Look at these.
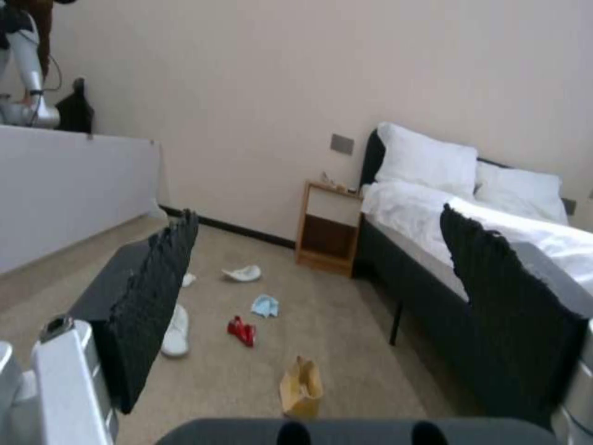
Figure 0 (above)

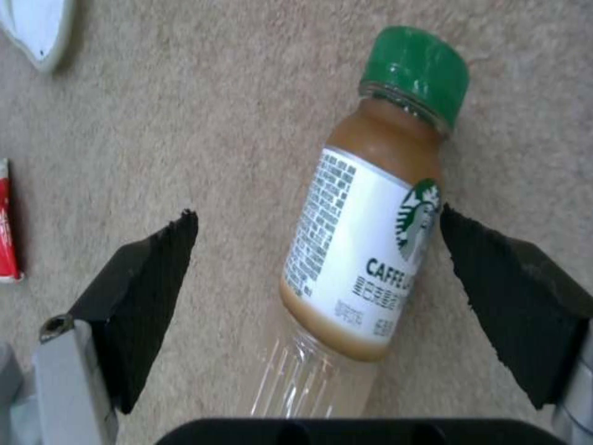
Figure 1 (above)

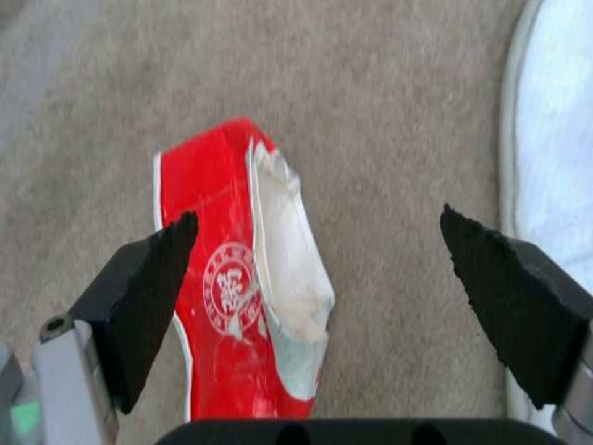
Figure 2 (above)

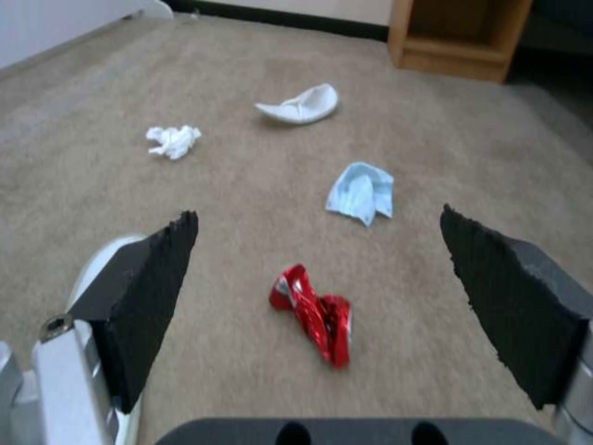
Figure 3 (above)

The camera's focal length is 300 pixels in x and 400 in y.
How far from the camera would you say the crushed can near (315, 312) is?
roughly 0.36 m

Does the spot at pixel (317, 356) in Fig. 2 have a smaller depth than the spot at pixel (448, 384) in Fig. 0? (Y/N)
Y

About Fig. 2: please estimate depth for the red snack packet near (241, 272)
roughly 0.17 m

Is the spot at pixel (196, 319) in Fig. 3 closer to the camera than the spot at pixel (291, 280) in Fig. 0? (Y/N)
Y

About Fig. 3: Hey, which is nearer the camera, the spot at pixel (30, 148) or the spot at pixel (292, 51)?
the spot at pixel (30, 148)

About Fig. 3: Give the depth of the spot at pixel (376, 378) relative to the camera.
roughly 0.36 m

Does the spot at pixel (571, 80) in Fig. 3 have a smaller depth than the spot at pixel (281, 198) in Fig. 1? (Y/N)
N

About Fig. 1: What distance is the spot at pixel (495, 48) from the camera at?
roughly 0.13 m

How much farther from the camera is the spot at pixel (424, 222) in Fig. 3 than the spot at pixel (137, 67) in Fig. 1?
0.31 m

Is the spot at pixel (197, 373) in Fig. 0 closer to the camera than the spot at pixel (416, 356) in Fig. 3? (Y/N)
N

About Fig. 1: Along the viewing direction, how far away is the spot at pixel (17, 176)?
roughly 0.33 m

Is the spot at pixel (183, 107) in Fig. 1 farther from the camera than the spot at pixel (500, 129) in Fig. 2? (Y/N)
Y

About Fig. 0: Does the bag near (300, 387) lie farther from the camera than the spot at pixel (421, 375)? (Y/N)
N

